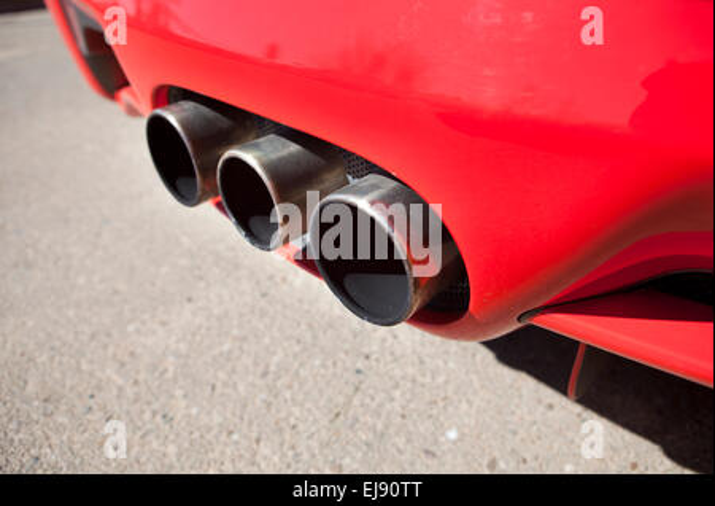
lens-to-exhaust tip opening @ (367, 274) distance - 528 mm
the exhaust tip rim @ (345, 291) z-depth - 526 mm
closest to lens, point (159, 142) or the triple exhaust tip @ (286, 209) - the triple exhaust tip @ (286, 209)
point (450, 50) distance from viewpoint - 430 mm
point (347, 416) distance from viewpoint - 631 mm
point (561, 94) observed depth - 403 mm
